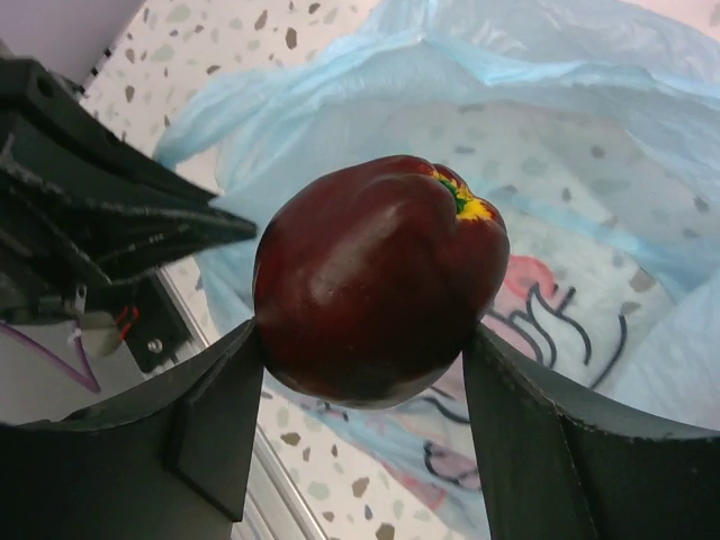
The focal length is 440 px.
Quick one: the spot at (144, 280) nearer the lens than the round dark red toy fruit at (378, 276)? No.
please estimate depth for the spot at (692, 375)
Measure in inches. Approximately 11.0 in.
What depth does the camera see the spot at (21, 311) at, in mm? The camera is 196 mm from the spot at (21, 311).
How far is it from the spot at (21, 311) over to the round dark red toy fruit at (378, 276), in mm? 179 mm
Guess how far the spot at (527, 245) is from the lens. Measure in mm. Approximately 321 mm.
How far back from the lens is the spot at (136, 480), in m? It's about 0.063 m away.
